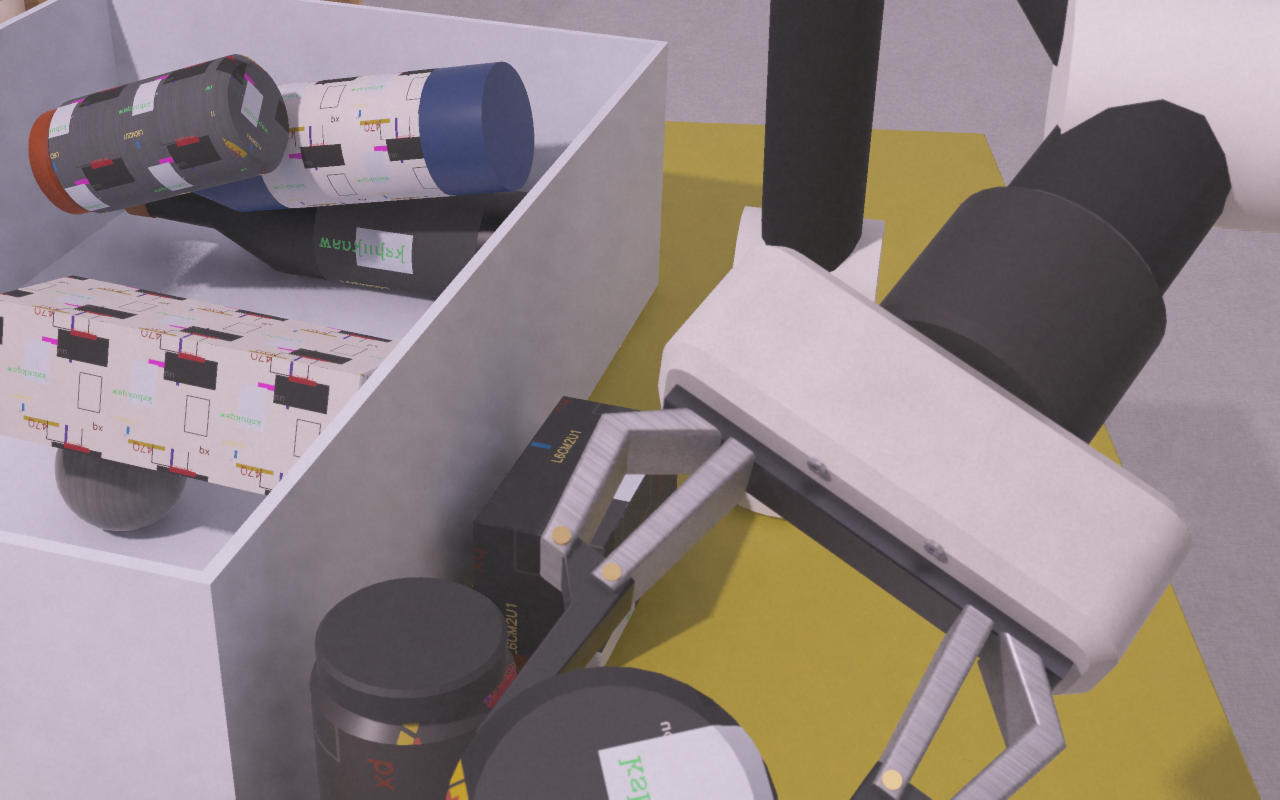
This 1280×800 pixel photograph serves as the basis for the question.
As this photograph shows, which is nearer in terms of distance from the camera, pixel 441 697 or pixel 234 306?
pixel 441 697

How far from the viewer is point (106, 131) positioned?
0.96m

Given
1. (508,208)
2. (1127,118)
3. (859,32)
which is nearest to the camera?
(1127,118)

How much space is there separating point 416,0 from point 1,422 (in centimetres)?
318.3

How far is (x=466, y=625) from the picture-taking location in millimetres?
597

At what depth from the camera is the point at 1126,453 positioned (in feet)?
7.28

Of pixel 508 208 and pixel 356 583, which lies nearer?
pixel 356 583

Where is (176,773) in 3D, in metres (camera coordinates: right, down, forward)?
(-0.167, 0.135, 0.608)

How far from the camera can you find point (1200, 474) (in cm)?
218.0

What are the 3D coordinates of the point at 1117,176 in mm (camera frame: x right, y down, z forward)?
(125, -59, 441)

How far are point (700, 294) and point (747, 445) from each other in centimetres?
72.4

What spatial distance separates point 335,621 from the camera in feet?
1.96

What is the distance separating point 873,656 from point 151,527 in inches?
14.81

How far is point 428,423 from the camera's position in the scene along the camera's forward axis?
29.16 inches

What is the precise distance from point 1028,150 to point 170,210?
229.5 cm

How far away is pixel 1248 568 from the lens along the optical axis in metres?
2.00

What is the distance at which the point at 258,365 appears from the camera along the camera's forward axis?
2.447ft
